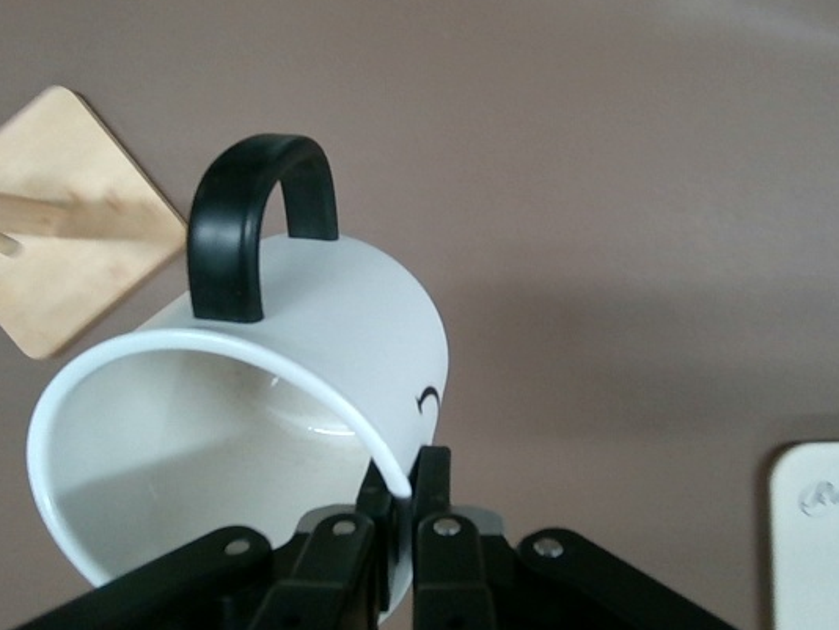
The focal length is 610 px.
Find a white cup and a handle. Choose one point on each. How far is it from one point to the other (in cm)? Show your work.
White cup: pixel (220, 415), depth: about 20.1 cm
Handle: pixel (234, 187), depth: about 13.3 cm
Offset across the image: about 7.2 cm
Depth offset = 20.1 - 13.3 = 6.8 cm
Straight-line distance = sqrt(offset across the image^2 + depth offset^2) = sqrt(7.2^2 + 6.8^2) = 9.9 cm
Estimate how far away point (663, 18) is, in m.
0.497
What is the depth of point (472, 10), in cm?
49.4
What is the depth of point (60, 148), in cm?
48.0
